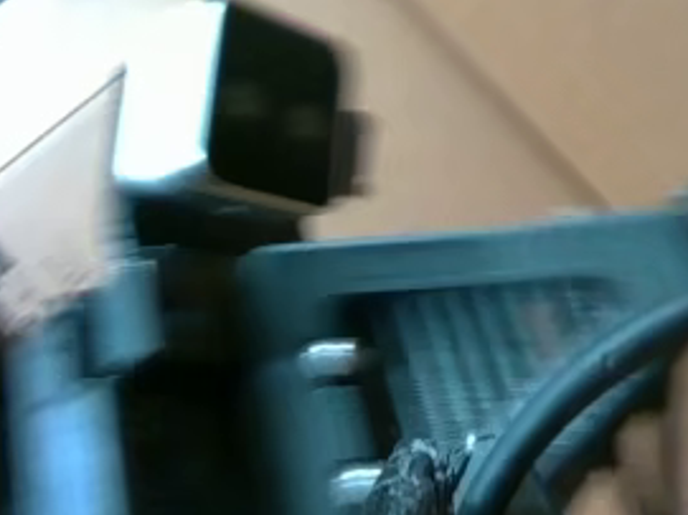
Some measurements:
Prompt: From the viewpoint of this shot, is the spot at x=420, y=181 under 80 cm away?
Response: nope

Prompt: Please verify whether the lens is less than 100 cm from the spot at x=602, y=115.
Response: yep

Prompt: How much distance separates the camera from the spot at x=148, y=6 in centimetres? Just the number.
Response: 99.9

